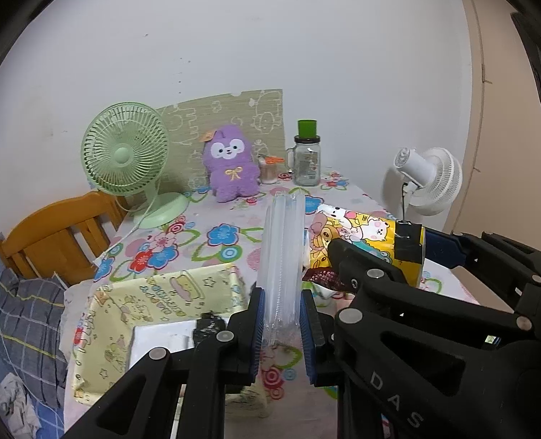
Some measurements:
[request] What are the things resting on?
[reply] A table with a floral cover
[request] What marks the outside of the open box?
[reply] It has dark, flower-like printed patches on a pale yellow background.
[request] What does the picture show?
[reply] A black gripper reaches over a flower-patterned table with a green fan, a purple plush toy, a clear jar with a green lid, a small white fan, a colorful packet and an open printed box.
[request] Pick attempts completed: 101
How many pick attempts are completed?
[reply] 101 pick attempts are completed.
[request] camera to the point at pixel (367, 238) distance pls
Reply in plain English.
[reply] The z-distance from the camera to the point at pixel (367, 238) is 11.9 centimeters.
